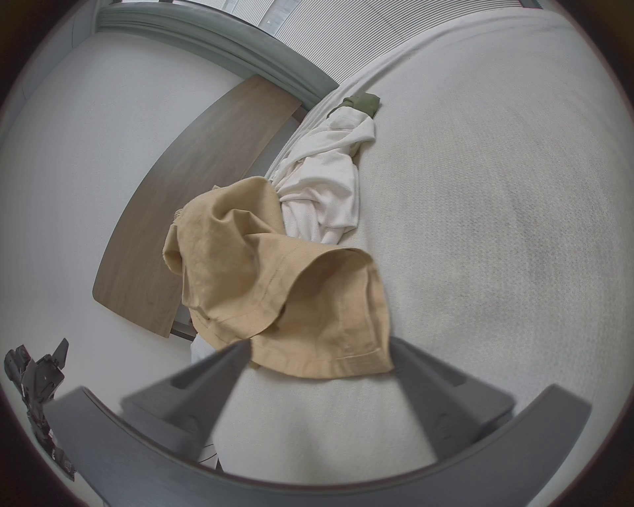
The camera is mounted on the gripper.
What depth does the camera see the spot at (340,117) at? [cm]
Answer:
I'd say 19.2 cm.
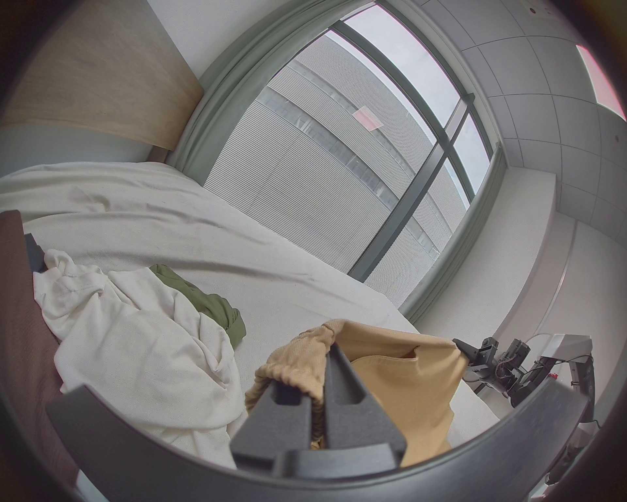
What depth does the camera see the spot at (327,299) at? [cm]
Answer:
I'd say 58.5 cm.
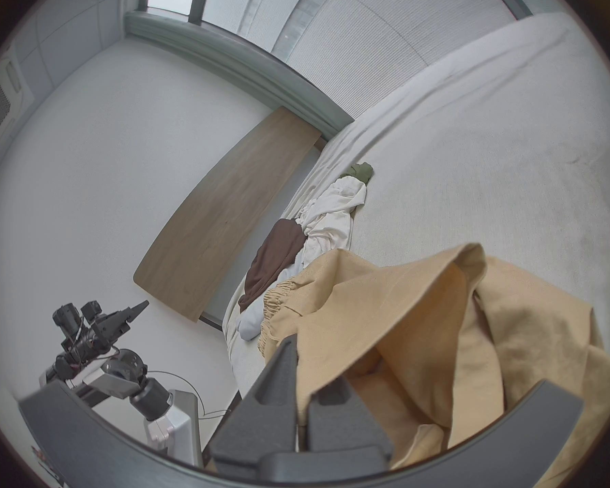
What depth does the camera see the spot at (379,253) at? [cm]
Answer:
I'd say 25.7 cm.
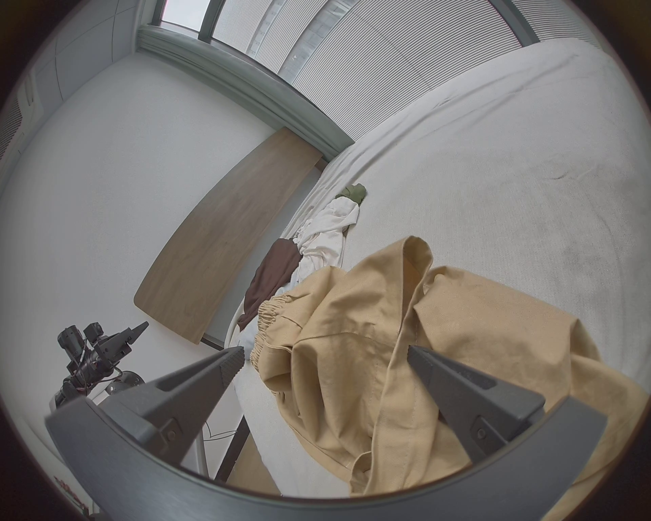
What depth does the camera see the spot at (450,154) at? [cm]
Answer:
I'd say 24.7 cm.
